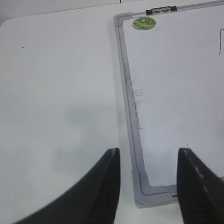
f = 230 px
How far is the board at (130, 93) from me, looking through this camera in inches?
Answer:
Roughly 16.5 inches from the viewpoint.
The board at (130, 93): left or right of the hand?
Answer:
From what I can see, left.
